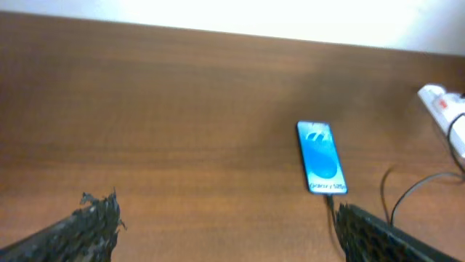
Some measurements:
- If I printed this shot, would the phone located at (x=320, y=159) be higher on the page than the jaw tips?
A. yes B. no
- A. yes
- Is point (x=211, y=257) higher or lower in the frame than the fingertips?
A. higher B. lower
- B. lower
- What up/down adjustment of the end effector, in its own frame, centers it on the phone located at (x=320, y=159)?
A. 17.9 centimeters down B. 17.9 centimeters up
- A. 17.9 centimeters down
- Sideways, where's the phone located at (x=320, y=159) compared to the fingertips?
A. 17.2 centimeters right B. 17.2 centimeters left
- A. 17.2 centimeters right
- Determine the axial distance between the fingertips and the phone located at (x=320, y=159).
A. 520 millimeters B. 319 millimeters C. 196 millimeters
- B. 319 millimeters
